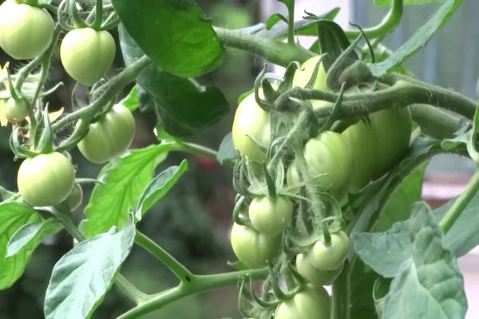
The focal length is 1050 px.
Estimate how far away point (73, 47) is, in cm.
57.4
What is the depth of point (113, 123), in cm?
62.7
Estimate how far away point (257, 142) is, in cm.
53.3
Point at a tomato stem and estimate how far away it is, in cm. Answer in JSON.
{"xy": [164, 257], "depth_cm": 63.3}
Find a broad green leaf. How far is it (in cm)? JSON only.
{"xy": [175, 96], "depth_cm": 70.0}
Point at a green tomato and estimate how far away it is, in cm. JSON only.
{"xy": [251, 128], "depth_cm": 54.5}
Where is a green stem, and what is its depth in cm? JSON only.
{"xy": [263, 47], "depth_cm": 62.7}
